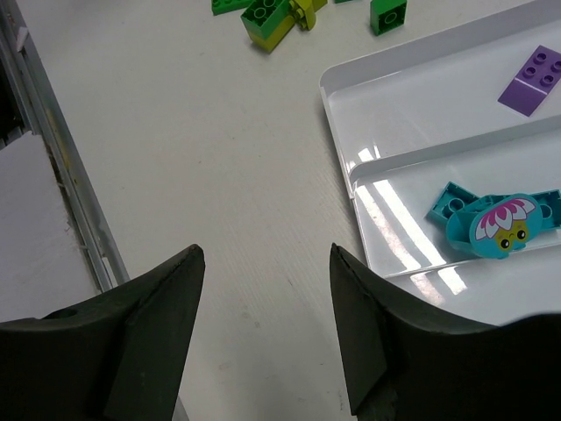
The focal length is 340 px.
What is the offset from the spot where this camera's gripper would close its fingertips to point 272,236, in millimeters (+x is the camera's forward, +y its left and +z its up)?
(205, 3, -5)

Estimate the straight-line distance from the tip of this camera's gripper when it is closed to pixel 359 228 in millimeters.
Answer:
193

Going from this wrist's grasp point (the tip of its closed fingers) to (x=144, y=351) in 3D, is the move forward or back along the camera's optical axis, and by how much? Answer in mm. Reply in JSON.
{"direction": "back", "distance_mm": 63}

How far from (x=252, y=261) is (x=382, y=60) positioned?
0.24 m

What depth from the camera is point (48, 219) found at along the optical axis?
0.42 m

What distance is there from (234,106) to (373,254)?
0.751 feet

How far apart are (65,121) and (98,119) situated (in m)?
0.06

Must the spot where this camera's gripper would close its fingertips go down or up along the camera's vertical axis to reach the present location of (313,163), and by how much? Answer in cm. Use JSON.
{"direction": "up", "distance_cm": 7.1}

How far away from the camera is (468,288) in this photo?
300 mm

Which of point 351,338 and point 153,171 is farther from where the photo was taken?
point 153,171

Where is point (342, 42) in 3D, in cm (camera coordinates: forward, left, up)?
(38.3, -6.9, 19.4)

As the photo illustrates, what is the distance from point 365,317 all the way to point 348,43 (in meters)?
0.37

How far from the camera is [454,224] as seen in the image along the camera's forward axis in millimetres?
285

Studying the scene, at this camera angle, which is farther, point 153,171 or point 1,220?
point 1,220

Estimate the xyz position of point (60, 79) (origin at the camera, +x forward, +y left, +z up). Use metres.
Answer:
(0.478, 0.311, 0.192)

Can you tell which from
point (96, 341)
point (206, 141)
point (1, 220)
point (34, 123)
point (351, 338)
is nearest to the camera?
point (96, 341)

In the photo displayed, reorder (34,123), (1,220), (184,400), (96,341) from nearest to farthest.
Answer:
(96,341) < (184,400) < (1,220) < (34,123)

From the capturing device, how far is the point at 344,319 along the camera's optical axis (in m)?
0.12

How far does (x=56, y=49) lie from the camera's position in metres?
0.49

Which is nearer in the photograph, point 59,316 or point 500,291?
point 59,316

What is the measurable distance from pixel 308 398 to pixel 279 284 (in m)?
0.11

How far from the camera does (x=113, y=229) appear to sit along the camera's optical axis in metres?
0.40

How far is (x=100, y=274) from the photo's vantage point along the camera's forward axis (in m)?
0.40

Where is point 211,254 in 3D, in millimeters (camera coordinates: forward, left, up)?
(366, 74, -42)

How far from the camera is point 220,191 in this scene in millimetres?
380

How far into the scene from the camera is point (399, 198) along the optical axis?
33.0cm

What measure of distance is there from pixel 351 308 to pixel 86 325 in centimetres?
7.3
